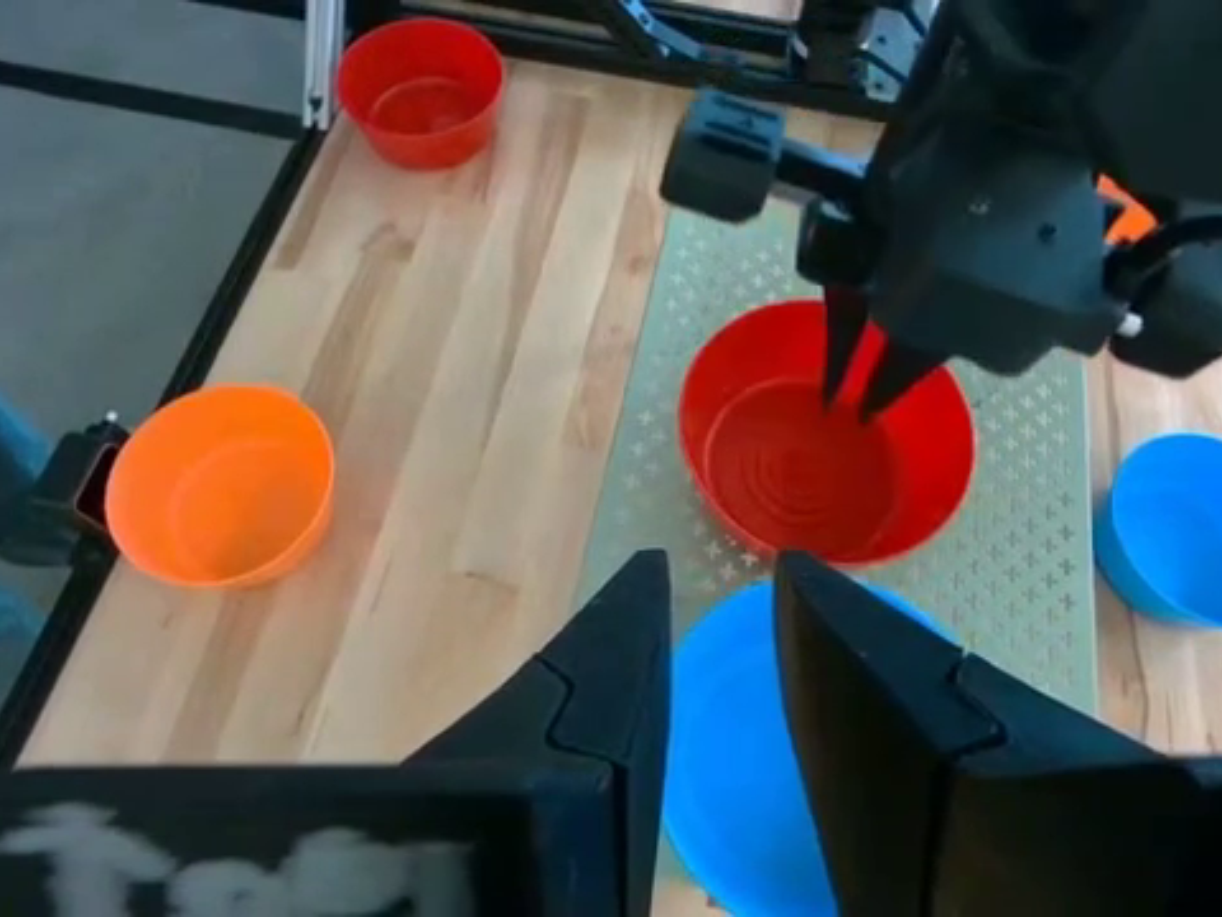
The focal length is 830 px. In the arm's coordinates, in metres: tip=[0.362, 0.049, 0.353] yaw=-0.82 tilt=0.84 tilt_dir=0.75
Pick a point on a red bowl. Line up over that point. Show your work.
Red bowl: at (831, 485)
Spot straight below the gripper: (674, 817)
Gap right in the picture ~ 0.062 m
Gap up in the picture ~ 0.118 m
Picture right, in the arm's axes = (cos(yaw), sin(yaw)) = (cos(-0.82), sin(-0.82)) = (0.682, -0.731)
Picture up, in the arm's axes = (-sin(yaw), cos(yaw)) = (0.731, 0.682)
Move = gap right * picture right + gap up * picture up = 0.062 * (0.682, -0.731) + 0.118 * (0.731, 0.682) = (0.129, 0.035) m
Target = tip + move = (0.362, 0.049) + (0.129, 0.035) = (0.491, 0.084) m
Distance to move = sqrt(0.129**2 + 0.035**2) = 0.134 m
Lined up before moving (within 0.02 m)? 0.134 >= 0.02, so no
